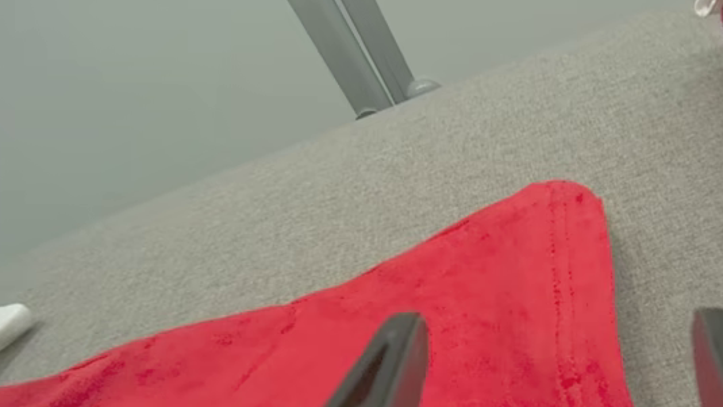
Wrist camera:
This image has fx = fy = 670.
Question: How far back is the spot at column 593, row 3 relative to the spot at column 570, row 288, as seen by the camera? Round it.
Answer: 0.43 m farther.

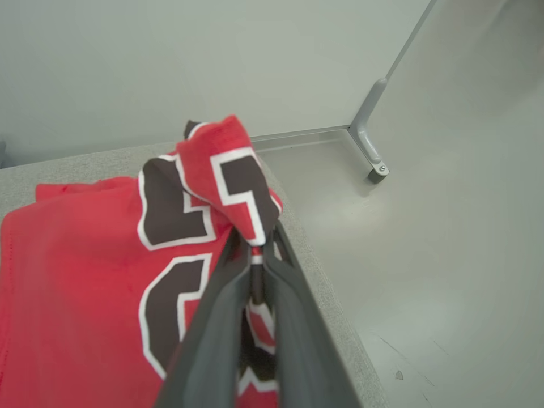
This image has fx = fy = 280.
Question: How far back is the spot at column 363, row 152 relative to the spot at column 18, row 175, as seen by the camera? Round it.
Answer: 0.61 m farther.

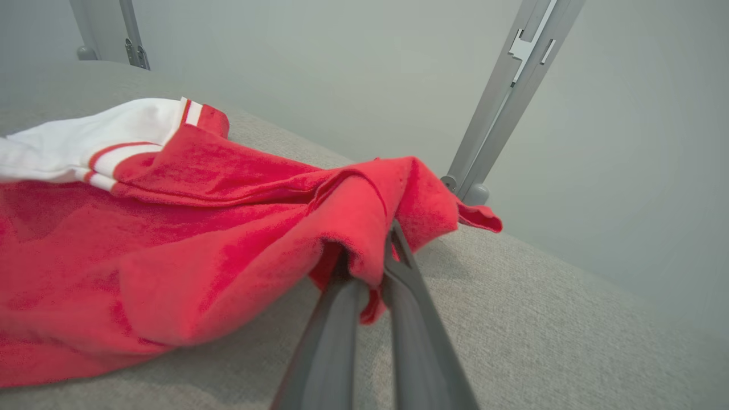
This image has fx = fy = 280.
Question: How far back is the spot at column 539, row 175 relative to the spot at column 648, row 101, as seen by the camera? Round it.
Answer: 0.12 m farther.

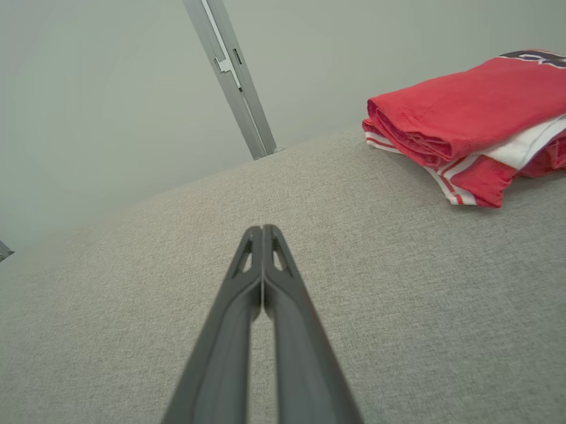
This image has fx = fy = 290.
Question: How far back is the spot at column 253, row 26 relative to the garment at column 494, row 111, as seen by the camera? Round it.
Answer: 0.33 m farther.

